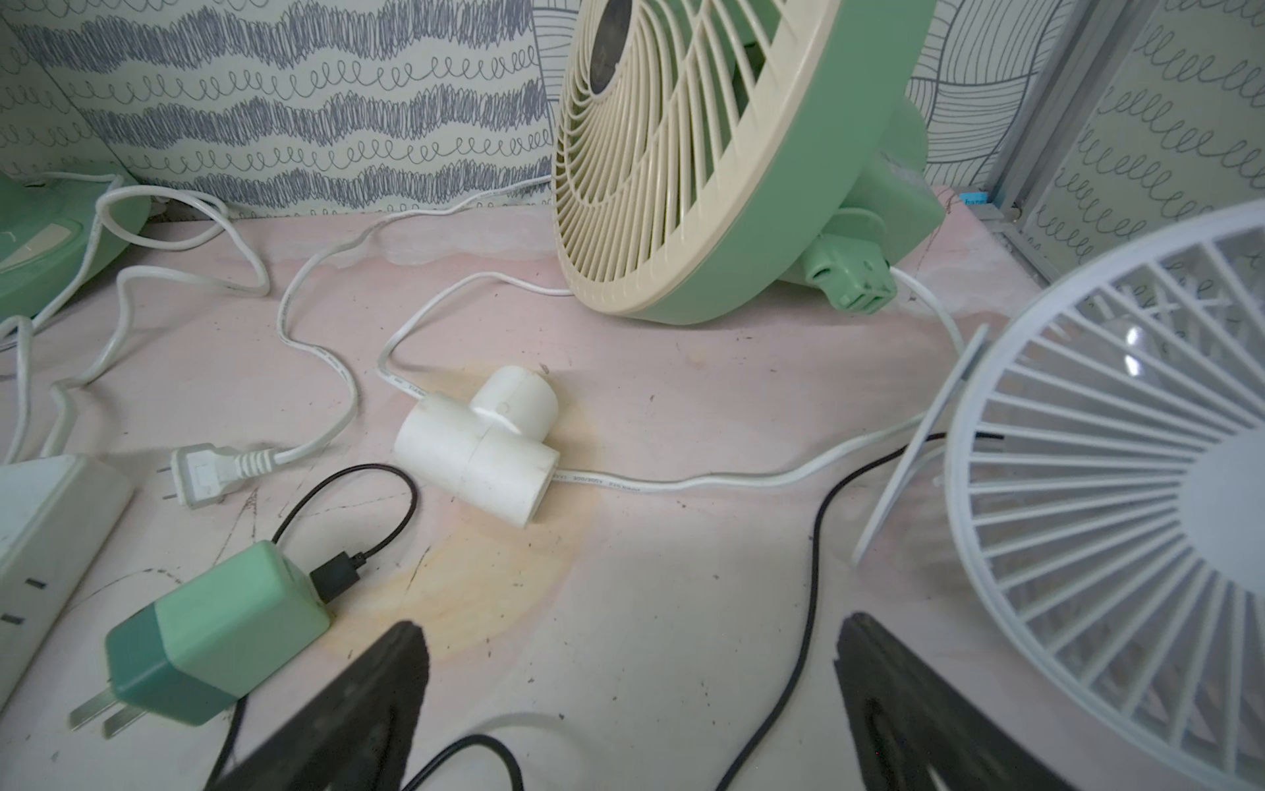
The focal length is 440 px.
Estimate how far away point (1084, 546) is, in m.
0.12
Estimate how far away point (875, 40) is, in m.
0.12
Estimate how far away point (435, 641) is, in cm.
17.0
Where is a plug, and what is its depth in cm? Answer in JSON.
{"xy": [213, 470], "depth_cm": 22.4}
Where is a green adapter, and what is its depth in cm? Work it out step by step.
Pixel: (213, 638)
Edges: (158, 599), (224, 709)
Size in pixels = √((224 − 158)² + (709 − 599)²) = 128 px
Real size ≈ 4.3 cm
Depth = focal length × real size / size in pixels = 440 × 4.3 / 128 = 14.8 cm
